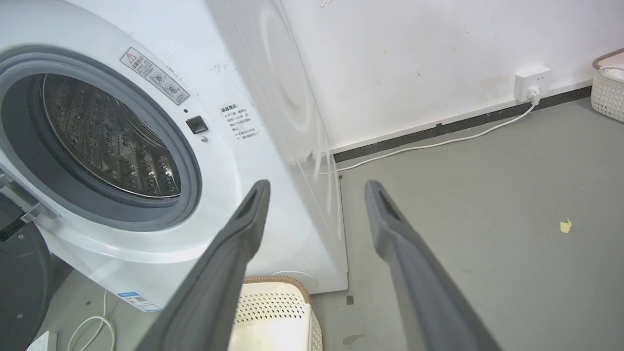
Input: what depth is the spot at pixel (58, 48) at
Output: The camera is separated from the spot at pixel (58, 48) by 272mm.
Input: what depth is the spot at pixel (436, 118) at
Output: The camera is separated from the spot at pixel (436, 118) by 830mm.
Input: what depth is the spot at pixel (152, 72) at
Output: The camera is separated from the spot at pixel (152, 72) by 284mm.
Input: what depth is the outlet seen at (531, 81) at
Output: The camera is separated from the outlet seen at (531, 81) by 718mm.
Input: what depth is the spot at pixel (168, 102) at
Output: The camera is separated from the spot at pixel (168, 102) by 306mm.
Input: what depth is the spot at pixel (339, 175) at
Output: The camera is separated from the spot at pixel (339, 175) by 914mm.
